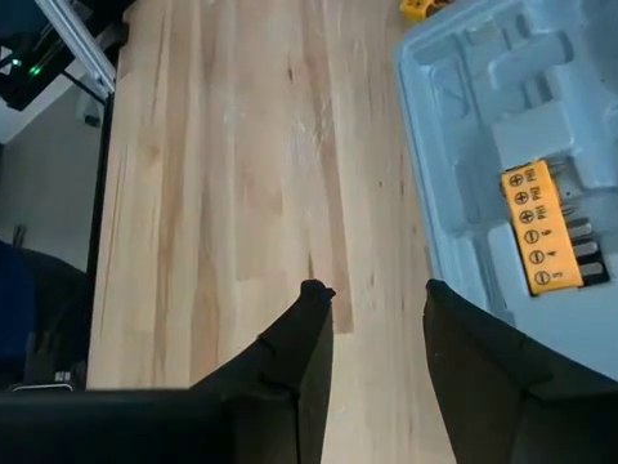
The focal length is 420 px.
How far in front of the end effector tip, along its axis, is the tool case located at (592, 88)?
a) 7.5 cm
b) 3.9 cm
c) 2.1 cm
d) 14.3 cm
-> a
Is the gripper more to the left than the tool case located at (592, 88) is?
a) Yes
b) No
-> a
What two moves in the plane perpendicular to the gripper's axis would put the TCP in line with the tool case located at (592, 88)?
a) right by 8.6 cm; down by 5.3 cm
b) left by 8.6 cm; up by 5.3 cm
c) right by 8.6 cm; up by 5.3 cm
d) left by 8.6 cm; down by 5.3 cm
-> c
